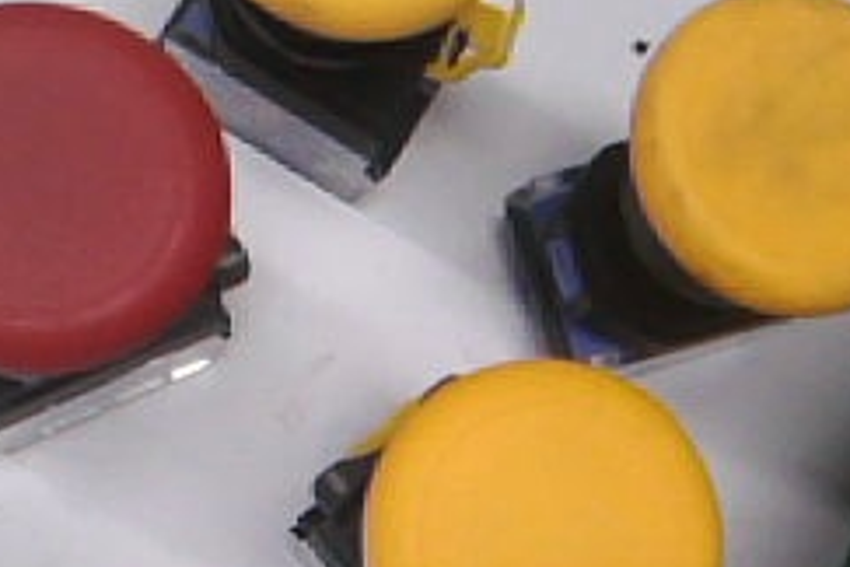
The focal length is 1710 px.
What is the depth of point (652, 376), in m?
0.26
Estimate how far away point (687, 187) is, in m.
0.19
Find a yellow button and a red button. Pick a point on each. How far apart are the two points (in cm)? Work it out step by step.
Yellow button: pixel (540, 509), depth ≈ 17.7 cm
Red button: pixel (33, 173), depth ≈ 17.2 cm
Gap across the image ≈ 6.1 cm
Depth gap = 17.7 − 17.2 = 0.5 cm
Total distance = √(gap across the image² + depth gap²) = √(6.1² + 0.5²) = 6.1 cm
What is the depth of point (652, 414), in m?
0.18
